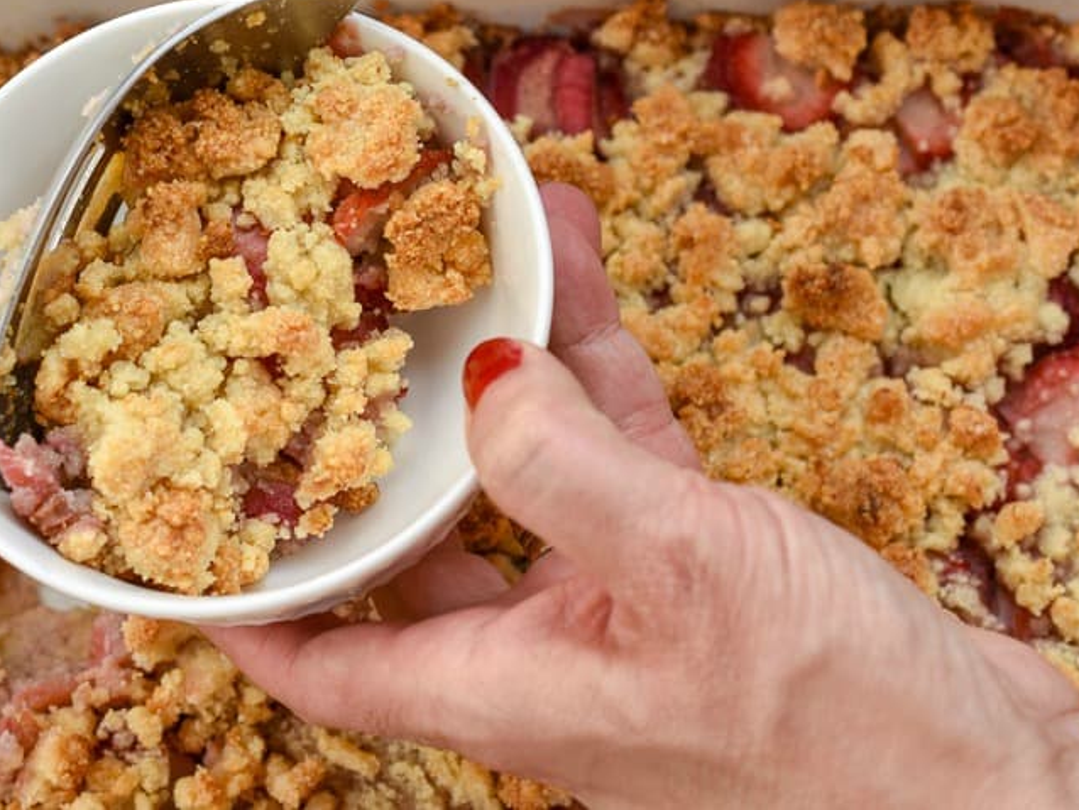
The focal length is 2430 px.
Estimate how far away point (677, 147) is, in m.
0.40
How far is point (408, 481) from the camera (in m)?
0.36
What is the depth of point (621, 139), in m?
0.40
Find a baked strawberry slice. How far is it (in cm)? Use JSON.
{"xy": [768, 80], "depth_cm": 40.3}
